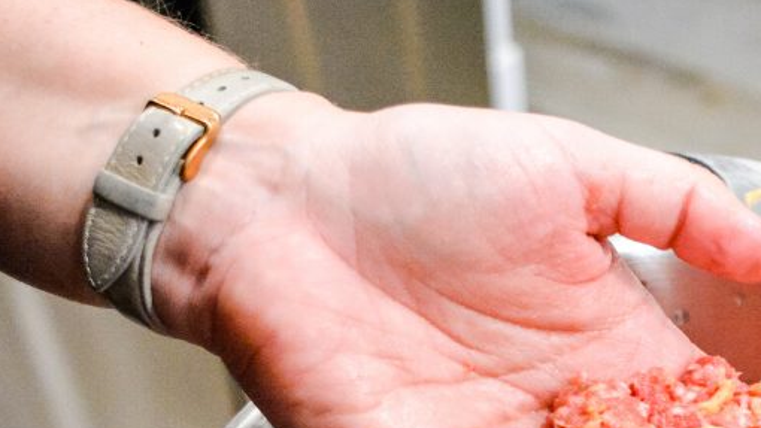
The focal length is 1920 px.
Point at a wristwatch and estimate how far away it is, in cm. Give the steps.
Position in the image: (155, 182)
Edges: (96, 290), (224, 69)
Span in pixels = sqrt((224 - 96)^2 + (290 - 69)^2) = 255 px
Real span: about 6.0 cm
Depth = focal length * real span / span in pixels = 1920 * 6.0 / 255 = 45.2 cm
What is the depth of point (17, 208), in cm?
45.7
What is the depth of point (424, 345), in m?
0.473
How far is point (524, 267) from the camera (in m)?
0.467
